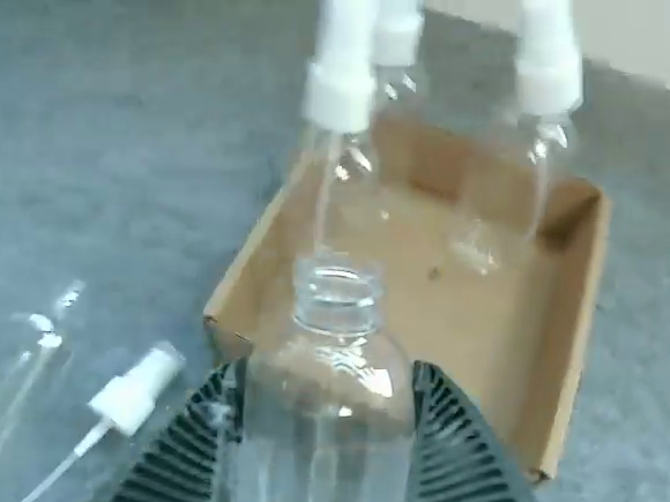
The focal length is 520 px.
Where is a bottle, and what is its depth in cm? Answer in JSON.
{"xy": [500, 208], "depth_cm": 25.3}
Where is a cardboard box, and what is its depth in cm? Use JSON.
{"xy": [508, 334], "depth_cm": 26.2}
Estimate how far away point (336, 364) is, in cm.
10.9
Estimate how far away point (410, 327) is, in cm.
26.1
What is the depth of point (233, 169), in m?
0.31
